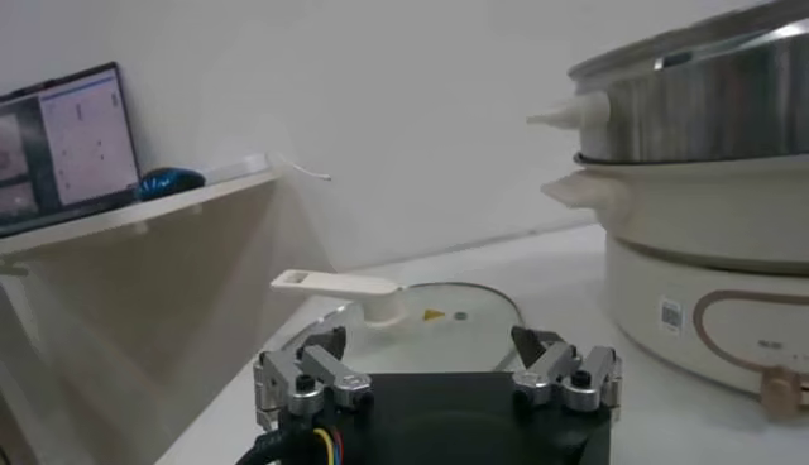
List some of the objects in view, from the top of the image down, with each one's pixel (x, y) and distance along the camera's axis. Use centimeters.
stainless steel steamer pot: [733, 86]; 20.4 cm
laptop: [67, 153]; 85.2 cm
white electric cooker: [693, 158]; 22.6 cm
blue computer mouse: [167, 181]; 55.4 cm
glass pot lid: [444, 326]; 42.7 cm

